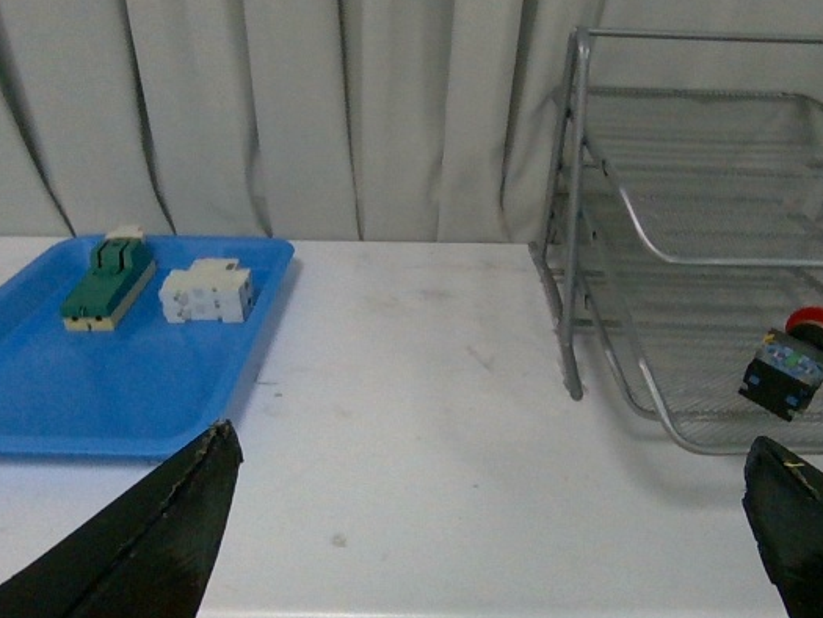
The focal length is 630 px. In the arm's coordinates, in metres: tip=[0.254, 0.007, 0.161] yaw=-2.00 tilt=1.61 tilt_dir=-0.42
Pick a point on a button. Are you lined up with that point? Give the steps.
Button: at (795, 361)
Going straight down, the gripper lands: below the picture
Error right in the picture ≈ 0.208 m
Error up in the picture ≈ 0.222 m
Picture right, in the arm's axes = (cos(yaw), sin(yaw)) = (cos(-2.00), sin(-2.00)) = (-0.416, -0.909)
Picture up, in the arm's axes = (-sin(yaw), cos(yaw)) = (0.909, -0.416)
Move = error right * picture right + error up * picture up = 0.208 * (-0.416, -0.909) + 0.222 * (0.909, -0.416) = (0.115, -0.281) m
New position = tip + move = (0.254, 0.007) + (0.115, -0.281) = (0.369, -0.274) m
Length of the move = sqrt(0.115^2 + (-0.281)^2) = 0.304 m
Lined up (within 0.02 m)? 0.304 >= 0.02, so no
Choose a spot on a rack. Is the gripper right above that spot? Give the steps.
Rack: at (571, 226)
Going straight down, the gripper lands: below the picture
Error right in the picture ≈ 0.113 m
Error up in the picture ≈ 0.404 m
Picture right, in the arm's axes = (cos(yaw), sin(yaw)) = (cos(-2.00), sin(-2.00)) = (-0.416, -0.909)
Picture up, in the arm's axes = (-sin(yaw), cos(yaw)) = (0.909, -0.416)
Move = error right * picture right + error up * picture up = 0.113 * (-0.416, -0.909) + 0.404 * (0.909, -0.416) = (0.320, -0.271) m
New position = tip + move = (0.254, 0.007) + (0.320, -0.271) = (0.574, -0.264) m
Length of the move = sqrt(0.320^2 + (-0.271)^2) = 0.419 m
Lined up (within 0.02 m)? 0.419 >= 0.02, so no
